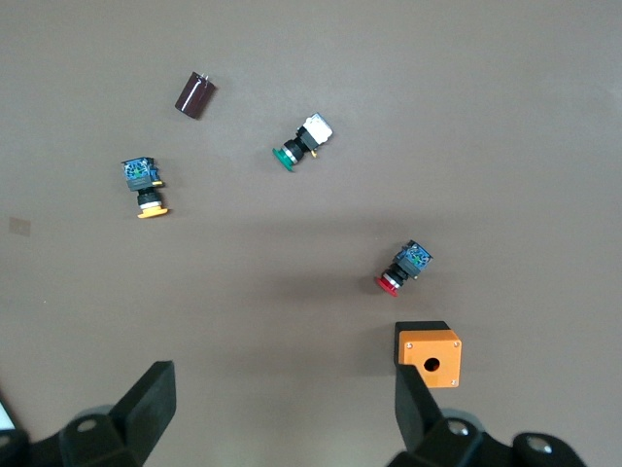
**Question:** What's the depth to the glossy maroon cylindrical capacitor?
**Answer:** 47.4 centimeters

**Question:** You're looking through the wrist camera. How would you move to aim straight at the glossy maroon cylindrical capacitor?
**Answer:** 13.9 centimeters left and 19.4 centimeters up

